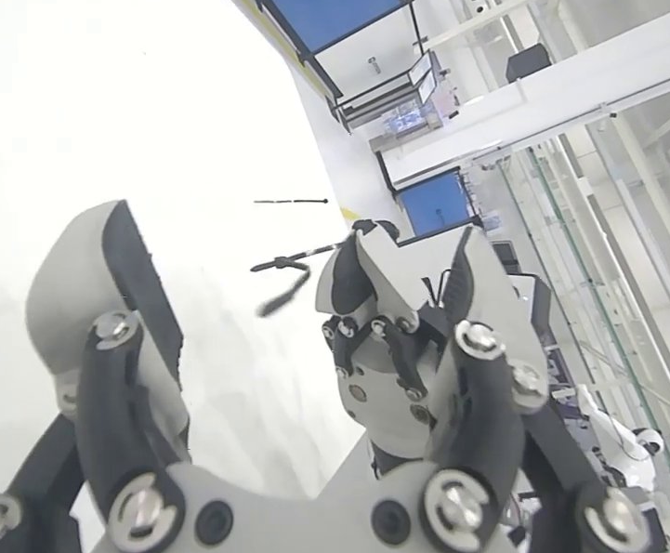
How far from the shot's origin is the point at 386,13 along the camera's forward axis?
10.160ft

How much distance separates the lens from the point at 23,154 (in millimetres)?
183

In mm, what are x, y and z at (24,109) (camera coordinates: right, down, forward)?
(-154, -82, 188)

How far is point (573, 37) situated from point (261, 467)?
542.4cm

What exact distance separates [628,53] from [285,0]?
2478 mm

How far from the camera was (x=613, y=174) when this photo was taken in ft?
15.195

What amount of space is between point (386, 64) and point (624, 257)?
3.403 metres

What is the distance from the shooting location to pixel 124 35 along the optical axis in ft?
0.919

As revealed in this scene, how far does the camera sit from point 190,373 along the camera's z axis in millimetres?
253

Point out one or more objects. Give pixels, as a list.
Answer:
- black zip tie (298, 257)

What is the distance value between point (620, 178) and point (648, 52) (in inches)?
76.97

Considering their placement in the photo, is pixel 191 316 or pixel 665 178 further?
pixel 665 178

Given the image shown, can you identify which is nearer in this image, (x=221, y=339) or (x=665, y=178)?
(x=221, y=339)

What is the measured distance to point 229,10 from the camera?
0.488 meters

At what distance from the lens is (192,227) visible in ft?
0.978

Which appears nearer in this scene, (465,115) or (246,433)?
(246,433)

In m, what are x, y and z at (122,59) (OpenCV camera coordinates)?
(-0.151, -0.154, 0.270)

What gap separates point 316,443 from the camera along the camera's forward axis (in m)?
0.377
